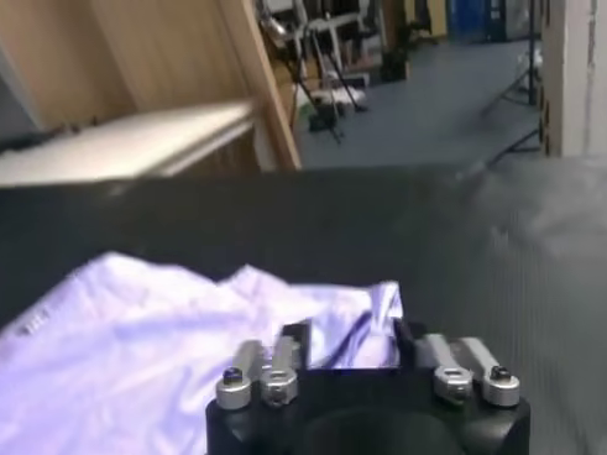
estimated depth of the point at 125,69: 162.5 cm
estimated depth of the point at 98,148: 111.8 cm
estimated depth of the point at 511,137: 246.1 cm
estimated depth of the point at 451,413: 13.3 cm
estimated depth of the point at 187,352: 27.1 cm
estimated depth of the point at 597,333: 21.0 cm
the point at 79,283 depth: 32.1 cm
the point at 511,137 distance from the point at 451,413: 271.5 cm
